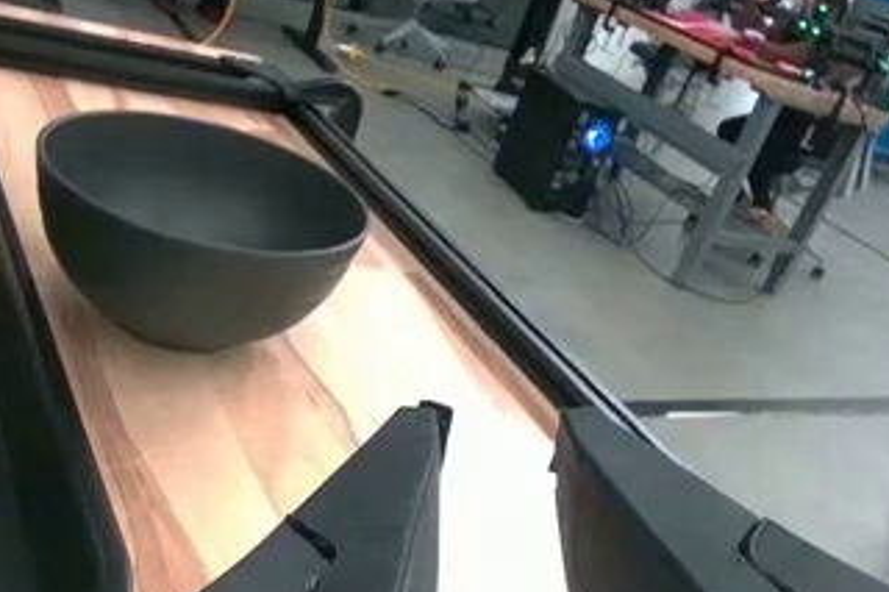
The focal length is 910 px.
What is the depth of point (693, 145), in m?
3.184
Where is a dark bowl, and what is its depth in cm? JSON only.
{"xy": [204, 282], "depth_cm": 35.5}
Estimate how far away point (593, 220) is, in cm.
352.2
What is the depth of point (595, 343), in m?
2.551
